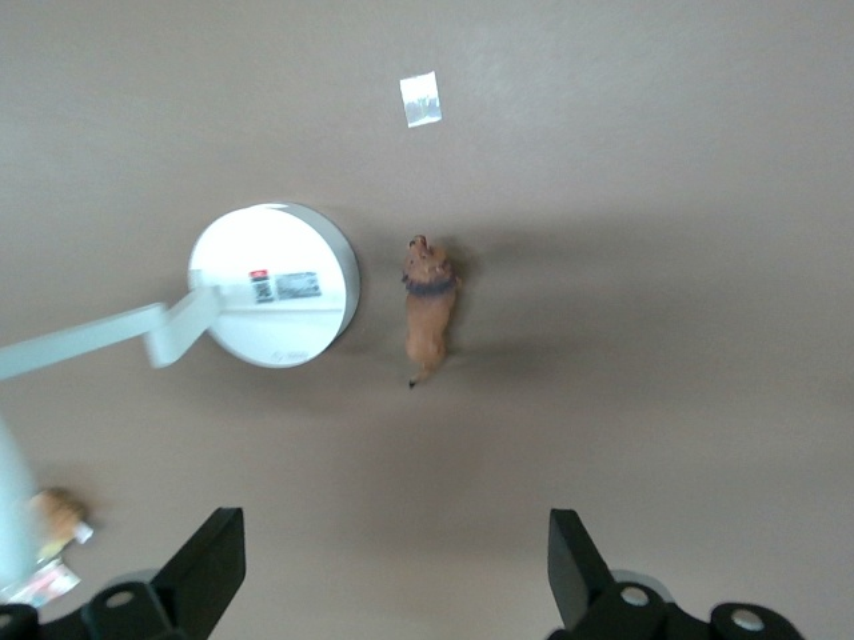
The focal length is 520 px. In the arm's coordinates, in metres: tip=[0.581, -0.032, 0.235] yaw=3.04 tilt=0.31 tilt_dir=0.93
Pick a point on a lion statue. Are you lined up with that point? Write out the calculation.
Lion statue: at (427, 312)
Going straight down, the gripper lands at: (467, 301)
Gap right in the image ~ -0.020 m
Gap up in the image ~ 0.010 m (as if seen from straight overhead; perspective puts the point's pixel below the landing spot)
Image right, in the arm's axes = (cos(yaw), sin(yaw)) = (cos(3.04), sin(3.04)) = (-0.995, 0.101)
Image up, in the arm's axes = (-sin(yaw), cos(yaw)) = (-0.101, -0.995)
Move = gap right * image right + gap up * image up = -0.020 * (-0.995, 0.101) + 0.010 * (-0.101, -0.995) = (0.019, -0.012) m
Goal = tip + move = (0.581, -0.032) + (0.019, -0.012) = (0.600, -0.044) m
Distance to move = sqrt(0.019**2 + (-0.012)**2) = 0.022 m
Lined up (within 0.02 m)? 0.022 >= 0.02, so no
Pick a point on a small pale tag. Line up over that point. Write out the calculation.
Small pale tag: at (422, 98)
Going straight down, the gripper lands at: (467, 301)
Gap right in the image ~ -0.031 m
Gap up in the image ~ 0.141 m
Image right, in the arm's axes = (cos(yaw), sin(yaw)) = (cos(3.04), sin(3.04)) = (-0.995, 0.101)
Image up, in the arm's axes = (-sin(yaw), cos(yaw)) = (-0.101, -0.995)
Move = gap right * image right + gap up * image up = -0.031 * (-0.995, 0.101) + 0.141 * (-0.101, -0.995) = (0.017, -0.143) m
Goal = tip + move = (0.581, -0.032) + (0.017, -0.143) = (0.598, -0.175) m
Distance to move = sqrt(0.017**2 + (-0.143)**2) = 0.144 m
Lined up before the move (within 0.02 m)? 0.144 >= 0.02, so no
